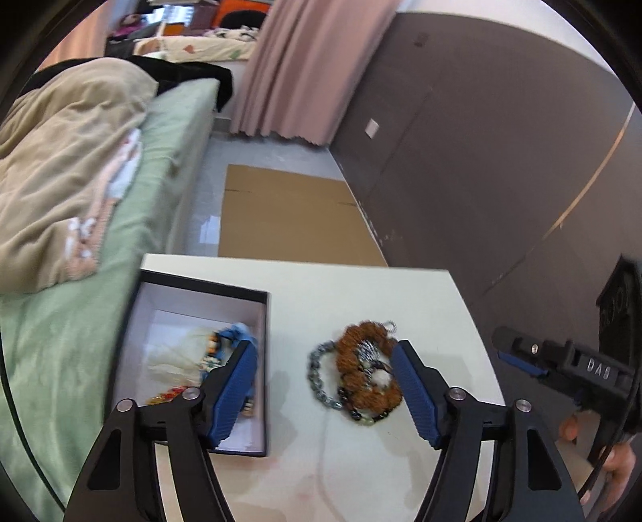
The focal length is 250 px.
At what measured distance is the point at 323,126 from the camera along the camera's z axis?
1349mm

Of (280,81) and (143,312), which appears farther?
(280,81)

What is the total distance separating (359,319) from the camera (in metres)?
0.265

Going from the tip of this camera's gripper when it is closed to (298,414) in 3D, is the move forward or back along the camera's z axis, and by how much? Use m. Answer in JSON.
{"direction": "forward", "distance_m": 0.053}

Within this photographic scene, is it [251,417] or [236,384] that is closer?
[236,384]

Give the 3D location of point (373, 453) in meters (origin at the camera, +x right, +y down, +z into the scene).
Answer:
(0.045, 0.156, 0.180)

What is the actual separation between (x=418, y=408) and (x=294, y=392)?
5.48 inches

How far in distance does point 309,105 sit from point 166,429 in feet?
5.311

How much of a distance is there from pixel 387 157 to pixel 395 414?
110.0cm

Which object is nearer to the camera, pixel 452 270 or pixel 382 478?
pixel 382 478

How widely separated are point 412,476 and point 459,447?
195 mm

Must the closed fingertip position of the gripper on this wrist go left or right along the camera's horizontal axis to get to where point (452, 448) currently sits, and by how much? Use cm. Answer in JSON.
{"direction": "right", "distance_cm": 3.6}

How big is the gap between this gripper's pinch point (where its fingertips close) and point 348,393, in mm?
92

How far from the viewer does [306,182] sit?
1213 mm

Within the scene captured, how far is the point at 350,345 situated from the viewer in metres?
0.211

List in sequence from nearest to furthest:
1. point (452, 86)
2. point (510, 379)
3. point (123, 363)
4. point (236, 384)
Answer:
point (236, 384), point (123, 363), point (510, 379), point (452, 86)

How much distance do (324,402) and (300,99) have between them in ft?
5.022

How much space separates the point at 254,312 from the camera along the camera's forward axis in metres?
0.187

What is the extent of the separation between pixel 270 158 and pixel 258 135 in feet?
1.086

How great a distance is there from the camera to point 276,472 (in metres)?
0.146

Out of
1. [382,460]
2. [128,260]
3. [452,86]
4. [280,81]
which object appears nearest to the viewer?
[382,460]

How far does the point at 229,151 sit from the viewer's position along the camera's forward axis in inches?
46.17

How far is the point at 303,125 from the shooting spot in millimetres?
1353

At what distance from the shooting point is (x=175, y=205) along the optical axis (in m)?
0.446

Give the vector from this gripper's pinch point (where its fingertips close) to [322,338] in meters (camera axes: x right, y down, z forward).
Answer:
(0.000, 0.022, 0.106)

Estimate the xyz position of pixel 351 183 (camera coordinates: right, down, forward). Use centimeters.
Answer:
(16.1, -54.0, 131.8)

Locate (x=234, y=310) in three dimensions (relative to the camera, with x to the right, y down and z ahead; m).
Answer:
(-0.070, 0.025, 0.186)
